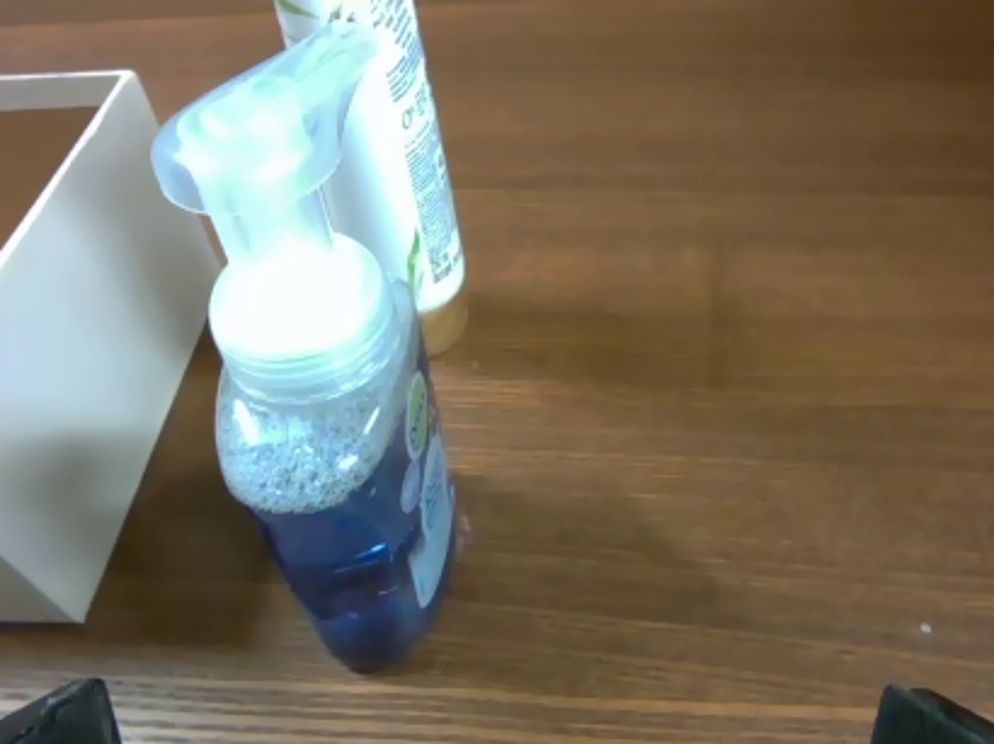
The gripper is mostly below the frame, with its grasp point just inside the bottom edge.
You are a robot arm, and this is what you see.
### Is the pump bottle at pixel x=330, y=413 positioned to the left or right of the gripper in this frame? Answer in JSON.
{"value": "left"}

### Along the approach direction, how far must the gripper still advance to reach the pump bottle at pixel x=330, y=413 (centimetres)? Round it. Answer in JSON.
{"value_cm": 9}

